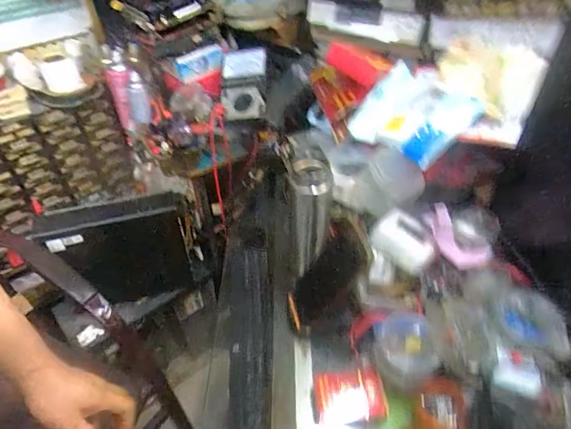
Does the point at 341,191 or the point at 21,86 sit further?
the point at 21,86

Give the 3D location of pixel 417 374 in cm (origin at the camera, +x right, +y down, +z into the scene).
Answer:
(16.4, 19.9, 50.5)

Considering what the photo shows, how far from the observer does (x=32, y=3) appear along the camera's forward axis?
93.2 cm

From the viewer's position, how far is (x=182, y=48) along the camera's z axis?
920 mm

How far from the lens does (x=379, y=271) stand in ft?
1.945

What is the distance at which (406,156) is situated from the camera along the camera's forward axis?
0.626m

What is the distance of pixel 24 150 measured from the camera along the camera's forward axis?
3.141ft

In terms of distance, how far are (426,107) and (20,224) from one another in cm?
102.7

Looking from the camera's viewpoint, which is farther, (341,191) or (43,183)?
(43,183)

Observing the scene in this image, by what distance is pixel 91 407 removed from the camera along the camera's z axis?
0.492m

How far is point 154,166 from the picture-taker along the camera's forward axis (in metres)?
1.118

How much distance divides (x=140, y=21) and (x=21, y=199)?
1.751 feet

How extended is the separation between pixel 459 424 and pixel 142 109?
914 mm

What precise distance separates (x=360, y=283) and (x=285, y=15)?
2.206 feet

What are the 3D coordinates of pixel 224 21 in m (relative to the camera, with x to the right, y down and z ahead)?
(-0.149, -0.467, 0.983)

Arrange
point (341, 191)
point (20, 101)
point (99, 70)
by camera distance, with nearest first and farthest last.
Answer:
point (341, 191) < point (20, 101) < point (99, 70)

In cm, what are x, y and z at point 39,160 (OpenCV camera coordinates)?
(-59.9, -13.3, 98.9)

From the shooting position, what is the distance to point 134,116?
1.020 metres

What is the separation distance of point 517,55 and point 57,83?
94.5 centimetres

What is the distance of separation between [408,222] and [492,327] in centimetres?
17.3

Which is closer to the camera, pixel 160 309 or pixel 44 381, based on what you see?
pixel 44 381

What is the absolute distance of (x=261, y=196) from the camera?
3.276 ft

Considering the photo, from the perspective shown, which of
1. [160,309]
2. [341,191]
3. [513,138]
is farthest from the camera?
[160,309]
